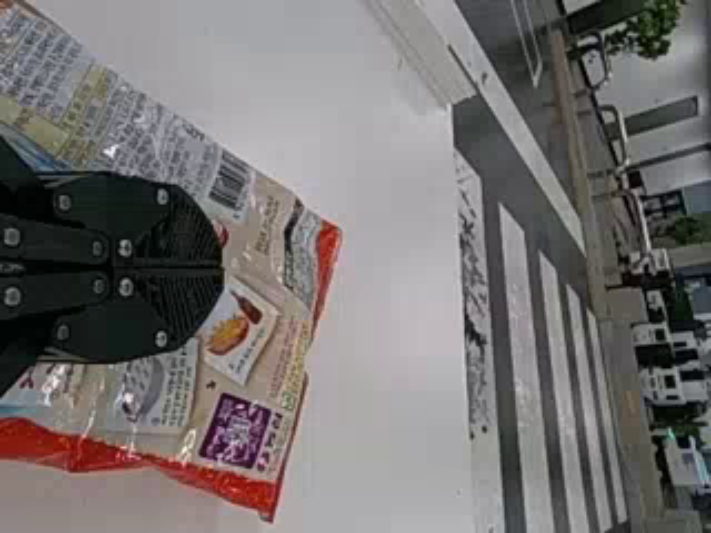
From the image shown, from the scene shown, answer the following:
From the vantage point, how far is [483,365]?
2.559 meters

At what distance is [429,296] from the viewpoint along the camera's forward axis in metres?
0.484

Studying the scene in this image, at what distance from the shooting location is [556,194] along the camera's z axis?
207.08 inches

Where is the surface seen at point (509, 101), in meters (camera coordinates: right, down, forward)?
(1.397, -1.497, 4.298)

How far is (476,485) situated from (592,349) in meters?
3.628

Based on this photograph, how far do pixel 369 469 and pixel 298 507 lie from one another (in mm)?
76

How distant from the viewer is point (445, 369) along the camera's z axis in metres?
0.478

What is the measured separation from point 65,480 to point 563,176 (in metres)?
6.357

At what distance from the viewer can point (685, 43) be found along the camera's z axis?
8.784 metres

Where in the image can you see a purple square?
(238, 431)

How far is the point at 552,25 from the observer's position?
7459mm

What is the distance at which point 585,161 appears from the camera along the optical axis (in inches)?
260.44

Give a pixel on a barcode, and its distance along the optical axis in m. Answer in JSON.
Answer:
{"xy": [229, 178], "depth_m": 0.281}

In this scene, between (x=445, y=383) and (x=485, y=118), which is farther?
(x=485, y=118)

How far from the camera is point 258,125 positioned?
0.329 meters

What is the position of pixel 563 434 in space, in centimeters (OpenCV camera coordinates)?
(157.0, 126.9, 358.0)

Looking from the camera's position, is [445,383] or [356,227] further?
[445,383]

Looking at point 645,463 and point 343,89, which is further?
point 645,463

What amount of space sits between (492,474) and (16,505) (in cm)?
253.4
